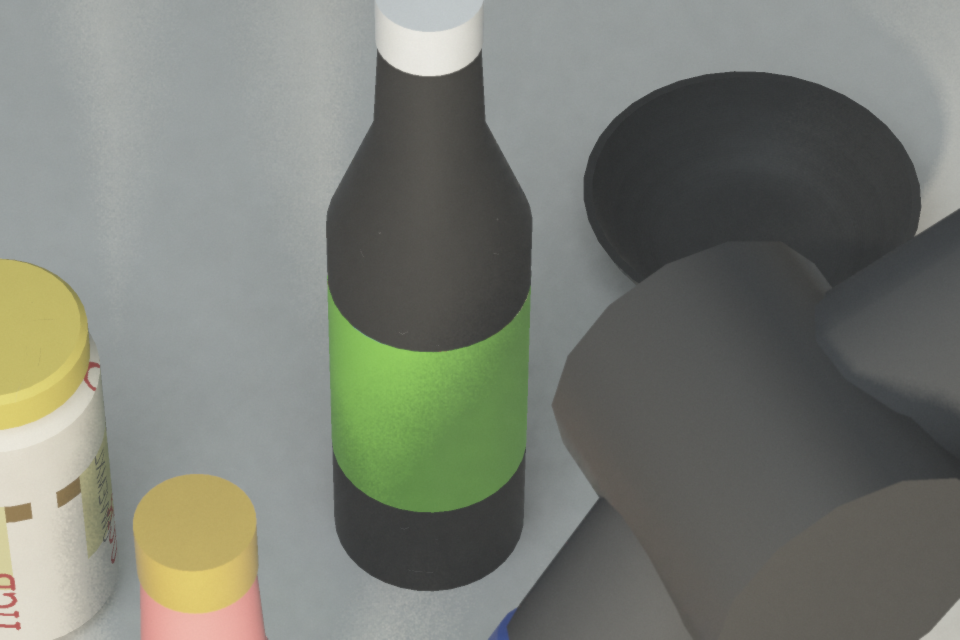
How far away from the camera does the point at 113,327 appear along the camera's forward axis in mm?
1319

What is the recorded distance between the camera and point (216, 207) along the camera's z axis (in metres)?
1.354

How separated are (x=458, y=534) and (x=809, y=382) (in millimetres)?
358

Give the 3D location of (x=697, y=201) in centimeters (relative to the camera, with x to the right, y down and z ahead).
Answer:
(7.3, -4.0, 135.3)

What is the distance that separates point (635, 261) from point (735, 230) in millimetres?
41

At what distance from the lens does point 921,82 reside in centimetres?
139.6

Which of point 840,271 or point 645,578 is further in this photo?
point 840,271

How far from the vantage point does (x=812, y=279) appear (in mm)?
918

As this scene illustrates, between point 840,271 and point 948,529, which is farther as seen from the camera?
point 840,271

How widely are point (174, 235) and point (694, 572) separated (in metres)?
0.495

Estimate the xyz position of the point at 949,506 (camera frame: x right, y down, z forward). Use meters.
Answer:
(0.103, 0.041, 0.884)

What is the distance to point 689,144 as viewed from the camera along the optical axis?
1357 mm

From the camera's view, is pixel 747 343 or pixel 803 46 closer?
pixel 747 343

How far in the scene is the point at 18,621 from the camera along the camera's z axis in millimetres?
1218

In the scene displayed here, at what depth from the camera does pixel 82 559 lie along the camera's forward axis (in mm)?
1211

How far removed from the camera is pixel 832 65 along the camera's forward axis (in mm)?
1401

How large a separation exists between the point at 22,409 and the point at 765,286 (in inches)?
12.38
